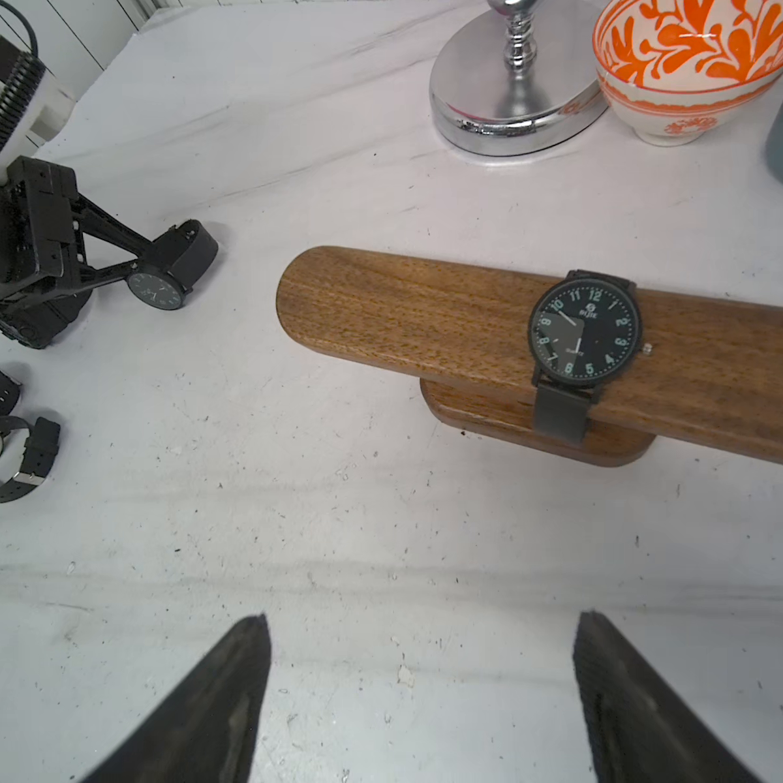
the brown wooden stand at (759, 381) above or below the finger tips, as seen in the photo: Above
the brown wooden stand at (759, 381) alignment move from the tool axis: Right by 12 centimetres; up by 2 centimetres
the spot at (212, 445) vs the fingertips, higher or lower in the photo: Higher
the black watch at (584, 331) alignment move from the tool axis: Right by 6 centimetres; up by 3 centimetres
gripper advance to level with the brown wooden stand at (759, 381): 7 centimetres
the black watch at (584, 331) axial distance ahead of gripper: 10 centimetres
